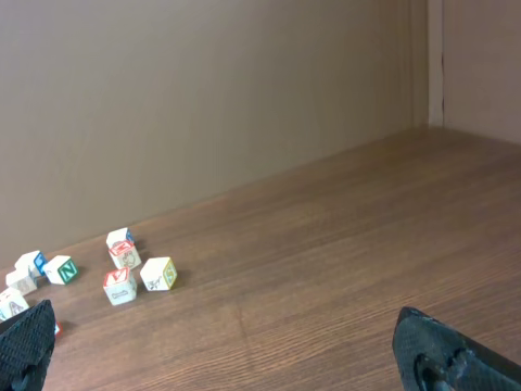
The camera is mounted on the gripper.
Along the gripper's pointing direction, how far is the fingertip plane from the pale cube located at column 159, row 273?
about 27.4 centimetres
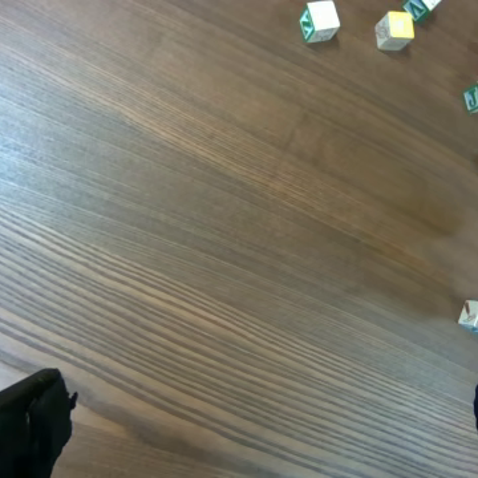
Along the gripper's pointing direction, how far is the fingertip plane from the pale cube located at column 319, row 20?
about 43.8 centimetres
